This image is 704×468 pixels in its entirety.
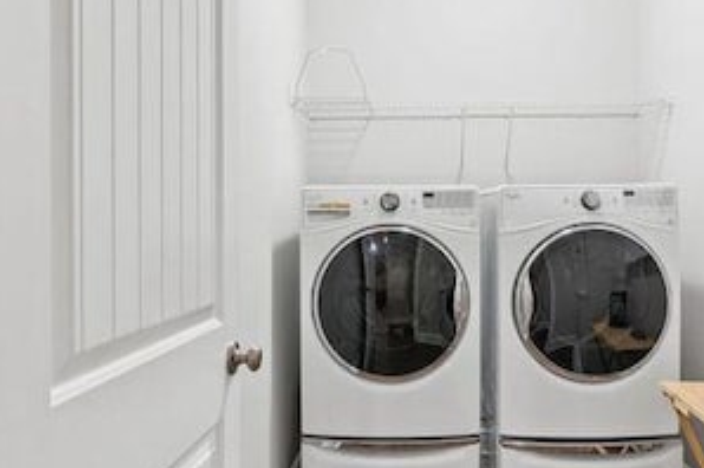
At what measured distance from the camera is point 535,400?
9.69 ft

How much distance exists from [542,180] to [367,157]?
836 millimetres

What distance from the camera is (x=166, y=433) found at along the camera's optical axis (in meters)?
1.16

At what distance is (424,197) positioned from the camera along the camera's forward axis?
3025mm

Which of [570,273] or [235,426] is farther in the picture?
[570,273]

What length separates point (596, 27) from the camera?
12.9 feet

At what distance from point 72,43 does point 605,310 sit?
243 centimetres

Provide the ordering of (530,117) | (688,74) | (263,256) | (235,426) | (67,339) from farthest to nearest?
(530,117) > (688,74) > (263,256) > (235,426) > (67,339)

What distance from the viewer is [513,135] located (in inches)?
156

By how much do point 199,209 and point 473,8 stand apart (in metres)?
2.96

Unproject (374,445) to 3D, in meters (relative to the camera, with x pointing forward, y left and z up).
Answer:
(3.02, -0.08, -0.76)

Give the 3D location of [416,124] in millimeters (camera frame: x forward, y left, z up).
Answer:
(3982, -314, 522)

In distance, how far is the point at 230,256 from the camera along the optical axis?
150cm

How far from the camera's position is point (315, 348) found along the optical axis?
119 inches

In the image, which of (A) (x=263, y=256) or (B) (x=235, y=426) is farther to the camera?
(A) (x=263, y=256)

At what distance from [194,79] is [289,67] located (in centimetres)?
219

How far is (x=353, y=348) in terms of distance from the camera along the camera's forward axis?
3029 mm

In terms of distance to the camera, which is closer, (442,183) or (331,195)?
(331,195)

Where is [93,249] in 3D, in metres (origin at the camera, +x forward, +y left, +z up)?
(0.95, 0.28, -0.02)

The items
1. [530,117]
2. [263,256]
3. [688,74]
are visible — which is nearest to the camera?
[263,256]

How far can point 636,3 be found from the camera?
3898 millimetres

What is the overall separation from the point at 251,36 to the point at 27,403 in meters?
2.02

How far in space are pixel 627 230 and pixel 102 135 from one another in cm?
233
